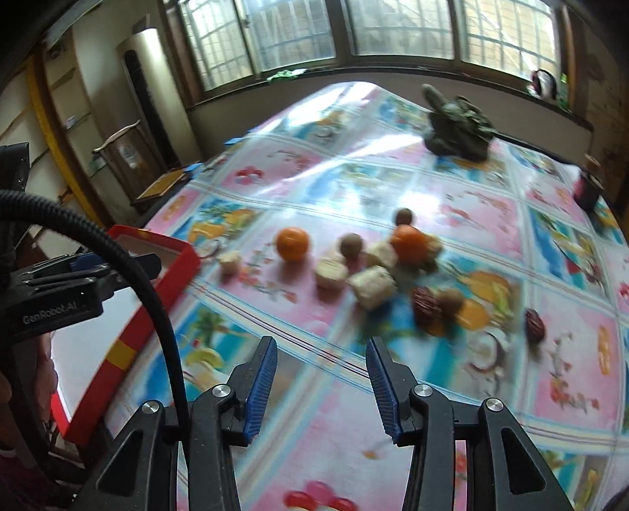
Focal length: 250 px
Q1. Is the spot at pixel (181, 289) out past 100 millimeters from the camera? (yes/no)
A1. Yes.

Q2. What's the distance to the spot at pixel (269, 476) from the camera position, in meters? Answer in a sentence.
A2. The camera sees the spot at pixel (269, 476) at a depth of 0.106 meters.

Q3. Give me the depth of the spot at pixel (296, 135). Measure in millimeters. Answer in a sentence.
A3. The spot at pixel (296, 135) is at a depth of 407 millimeters.

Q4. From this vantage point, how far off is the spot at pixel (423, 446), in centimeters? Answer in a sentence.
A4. The distance between the lens and the spot at pixel (423, 446) is 4.6 centimeters.

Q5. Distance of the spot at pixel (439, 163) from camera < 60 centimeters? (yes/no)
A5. Yes.

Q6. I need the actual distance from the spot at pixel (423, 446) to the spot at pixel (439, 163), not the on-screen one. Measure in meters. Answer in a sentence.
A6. Between the spot at pixel (423, 446) and the spot at pixel (439, 163), the distance is 0.387 meters.

